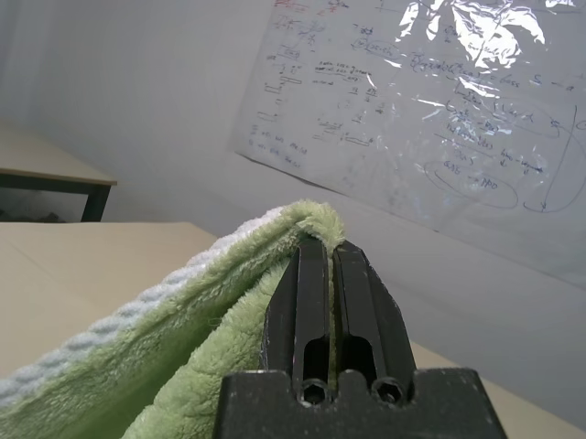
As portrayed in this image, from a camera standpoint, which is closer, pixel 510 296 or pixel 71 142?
pixel 510 296

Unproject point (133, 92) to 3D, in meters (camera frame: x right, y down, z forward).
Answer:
(-0.540, -0.447, 1.227)

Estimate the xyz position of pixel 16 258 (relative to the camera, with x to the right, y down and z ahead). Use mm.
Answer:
(-444, 60, 573)

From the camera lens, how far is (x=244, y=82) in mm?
1054

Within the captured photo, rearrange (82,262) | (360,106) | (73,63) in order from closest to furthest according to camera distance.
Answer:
(82,262) < (360,106) < (73,63)

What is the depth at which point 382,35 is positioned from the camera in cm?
89.5

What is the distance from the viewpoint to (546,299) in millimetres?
773

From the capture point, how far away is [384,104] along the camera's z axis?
902 millimetres

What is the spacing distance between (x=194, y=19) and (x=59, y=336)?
103.0cm

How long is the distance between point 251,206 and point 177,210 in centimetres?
28.4

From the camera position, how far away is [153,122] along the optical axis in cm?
119.9

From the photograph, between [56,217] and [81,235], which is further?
[56,217]

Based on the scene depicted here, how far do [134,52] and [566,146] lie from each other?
1.290 m

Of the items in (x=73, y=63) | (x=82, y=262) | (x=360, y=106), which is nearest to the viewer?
(x=82, y=262)

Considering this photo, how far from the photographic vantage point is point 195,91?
3.692ft

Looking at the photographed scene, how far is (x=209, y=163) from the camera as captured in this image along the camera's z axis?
1.121m

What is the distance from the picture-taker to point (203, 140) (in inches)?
44.24

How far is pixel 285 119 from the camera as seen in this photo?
1.009 m

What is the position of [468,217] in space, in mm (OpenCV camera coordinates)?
(419, -10, 830)

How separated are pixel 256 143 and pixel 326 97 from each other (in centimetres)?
23.9

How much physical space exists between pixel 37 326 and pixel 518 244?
903 mm

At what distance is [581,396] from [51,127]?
1869 mm
